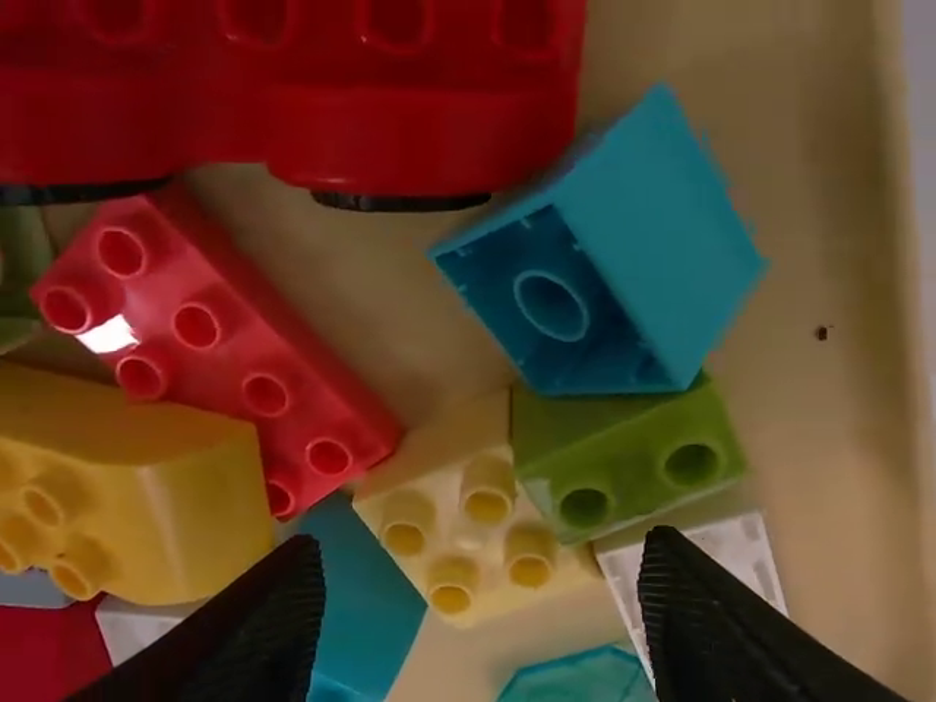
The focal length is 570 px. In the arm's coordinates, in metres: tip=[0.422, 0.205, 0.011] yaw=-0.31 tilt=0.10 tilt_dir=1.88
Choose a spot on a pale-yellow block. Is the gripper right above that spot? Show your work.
Pale-yellow block: pixel (421, 537)
Spot straight below the gripper: (485, 534)
Offset right in the image ≈ -0.011 m
Offset up in the image ≈ 0.000 m
Image right, in the arm's axes = (cos(yaw), sin(yaw)) = (cos(-0.31), sin(-0.31)) = (0.952, -0.305)
Image up, in the arm's axes = (-sin(yaw), cos(yaw)) = (0.305, 0.952)
Move = offset right × image right + offset up × image up = -0.011 × (0.952, -0.305) + 0.000 × (0.305, 0.952) = (-0.010, 0.003) m
Goal = tip + move = (0.422, 0.205) + (-0.010, 0.003) = (0.412, 0.208) m
Length of the move = √((-0.010)² + 0.003²) = 0.010 m
Lined up (within 0.02 m)? 0.010 < 0.02, so yes
